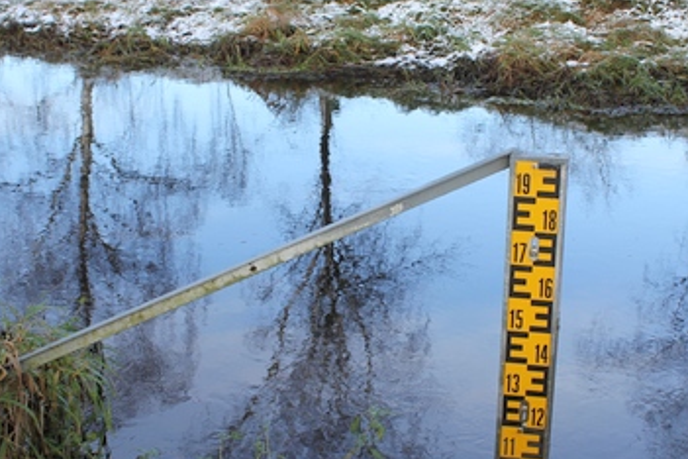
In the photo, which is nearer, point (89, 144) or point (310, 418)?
point (310, 418)

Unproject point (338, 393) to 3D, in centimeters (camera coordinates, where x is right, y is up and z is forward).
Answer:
(-3, -83, 537)

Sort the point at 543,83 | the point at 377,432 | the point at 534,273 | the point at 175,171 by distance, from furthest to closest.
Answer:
the point at 543,83, the point at 175,171, the point at 377,432, the point at 534,273

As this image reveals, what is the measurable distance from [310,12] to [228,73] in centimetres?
189

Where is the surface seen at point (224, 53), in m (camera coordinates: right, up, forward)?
(-1.63, 2.39, 14.49)

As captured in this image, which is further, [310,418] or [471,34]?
[471,34]

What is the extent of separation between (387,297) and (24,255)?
2489mm

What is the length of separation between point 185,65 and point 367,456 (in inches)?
405

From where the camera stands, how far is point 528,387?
13.1 ft

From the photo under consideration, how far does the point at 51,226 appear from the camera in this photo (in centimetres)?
785

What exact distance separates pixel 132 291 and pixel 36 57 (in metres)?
9.25

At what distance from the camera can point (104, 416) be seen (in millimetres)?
4864

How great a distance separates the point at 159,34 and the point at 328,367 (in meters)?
10.6

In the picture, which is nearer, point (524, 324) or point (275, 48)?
point (524, 324)

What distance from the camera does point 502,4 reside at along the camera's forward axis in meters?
14.8

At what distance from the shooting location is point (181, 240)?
762 centimetres

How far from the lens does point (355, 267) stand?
23.5 feet

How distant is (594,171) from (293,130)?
10.4ft

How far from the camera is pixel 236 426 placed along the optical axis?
504cm

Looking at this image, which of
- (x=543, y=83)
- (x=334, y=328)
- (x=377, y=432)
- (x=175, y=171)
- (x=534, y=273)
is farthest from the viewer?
(x=543, y=83)

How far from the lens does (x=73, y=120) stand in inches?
443

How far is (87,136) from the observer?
10.6 meters

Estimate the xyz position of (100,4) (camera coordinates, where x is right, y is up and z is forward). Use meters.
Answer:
(-3.74, 3.46, 16.43)
